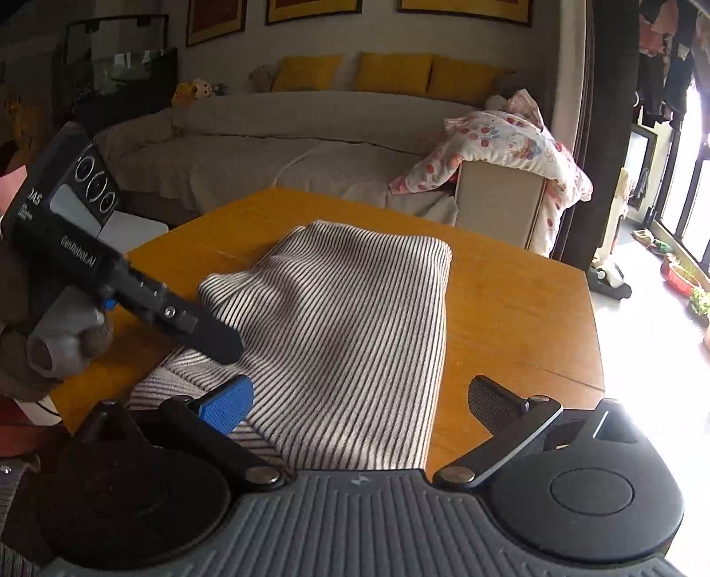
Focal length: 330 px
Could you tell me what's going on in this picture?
A gripper is held over a wooden table with a striped piece of fabric on it, while a second gripper reaches in from the left and a covered sofa stands in the background of a living room.
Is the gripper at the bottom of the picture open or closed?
It's open.
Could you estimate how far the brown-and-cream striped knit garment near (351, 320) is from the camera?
260 mm.
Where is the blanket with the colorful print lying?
It is draped over the arm of the sofa.
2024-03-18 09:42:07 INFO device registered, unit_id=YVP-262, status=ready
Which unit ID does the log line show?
The unit ID is YVP-262.
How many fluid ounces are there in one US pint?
There are 16 fluid ounces in one US pint.
